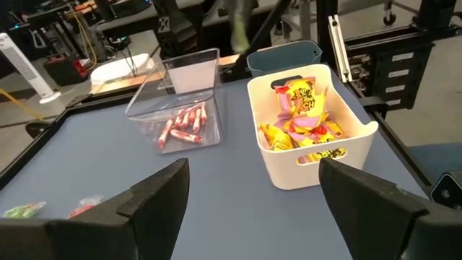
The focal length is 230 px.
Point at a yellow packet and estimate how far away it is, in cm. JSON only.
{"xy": [278, 138], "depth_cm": 33.5}
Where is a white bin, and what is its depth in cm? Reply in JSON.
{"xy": [292, 175], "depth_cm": 29.0}
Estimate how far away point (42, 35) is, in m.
3.623
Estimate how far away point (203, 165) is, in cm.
39.1
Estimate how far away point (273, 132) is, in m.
0.344
